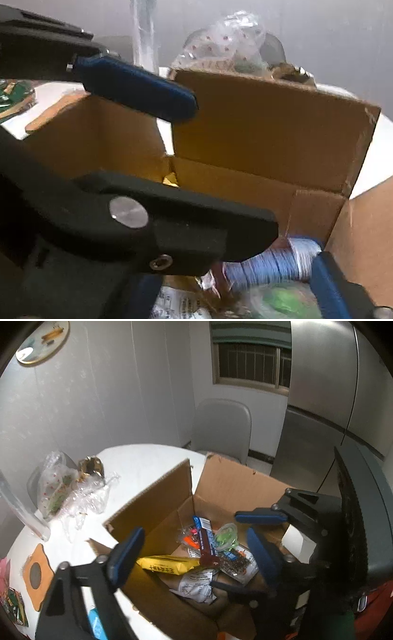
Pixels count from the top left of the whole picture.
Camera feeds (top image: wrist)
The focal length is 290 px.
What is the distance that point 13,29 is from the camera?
0.082 m

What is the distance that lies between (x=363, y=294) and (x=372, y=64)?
3.904 ft

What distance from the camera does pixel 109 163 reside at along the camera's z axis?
0.165 metres

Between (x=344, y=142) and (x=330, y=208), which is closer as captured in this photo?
(x=344, y=142)

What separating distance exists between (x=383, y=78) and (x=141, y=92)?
1201 millimetres

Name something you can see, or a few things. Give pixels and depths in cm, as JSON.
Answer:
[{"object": "pale blue roll-shaped packet", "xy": [282, 262], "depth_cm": 15.9}]

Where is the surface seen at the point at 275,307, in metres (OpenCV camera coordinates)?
(0.040, 0.078, 0.136)

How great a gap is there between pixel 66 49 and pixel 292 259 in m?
0.163

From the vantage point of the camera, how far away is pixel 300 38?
1021 mm

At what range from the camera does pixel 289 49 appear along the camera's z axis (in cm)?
106.1

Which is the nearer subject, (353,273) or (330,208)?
(353,273)

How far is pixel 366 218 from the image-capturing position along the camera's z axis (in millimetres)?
141

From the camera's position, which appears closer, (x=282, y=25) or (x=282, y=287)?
(x=282, y=287)

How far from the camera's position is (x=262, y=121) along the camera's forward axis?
170mm

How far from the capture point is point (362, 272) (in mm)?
117

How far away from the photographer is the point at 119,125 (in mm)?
171

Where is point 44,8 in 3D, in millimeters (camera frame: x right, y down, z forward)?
(-824, -804, 1226)
